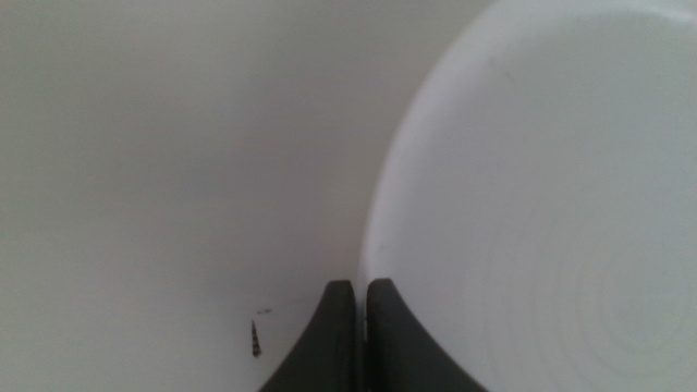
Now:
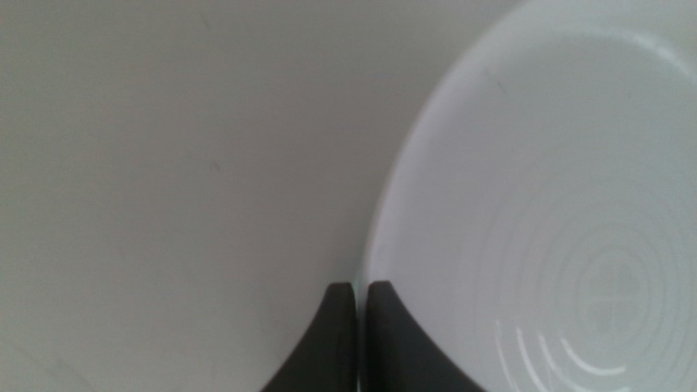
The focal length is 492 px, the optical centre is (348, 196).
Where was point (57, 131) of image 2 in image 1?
out of view
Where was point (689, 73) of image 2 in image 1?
out of view
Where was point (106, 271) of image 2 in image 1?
out of view
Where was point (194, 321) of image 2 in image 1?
out of view
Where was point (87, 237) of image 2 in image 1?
out of view
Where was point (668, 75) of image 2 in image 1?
out of view
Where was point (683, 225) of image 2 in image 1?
out of view
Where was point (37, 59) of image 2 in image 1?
out of view
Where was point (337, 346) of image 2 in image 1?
on the gripper
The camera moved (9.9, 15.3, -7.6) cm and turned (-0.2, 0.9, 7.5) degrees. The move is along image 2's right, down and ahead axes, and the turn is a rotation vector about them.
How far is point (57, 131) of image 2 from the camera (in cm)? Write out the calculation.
In image 1: out of view, so can't triangulate
Estimated depth: about 20.6 cm
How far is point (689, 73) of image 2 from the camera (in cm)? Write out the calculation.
In image 1: out of view, so can't triangulate
Estimated depth: about 15.1 cm
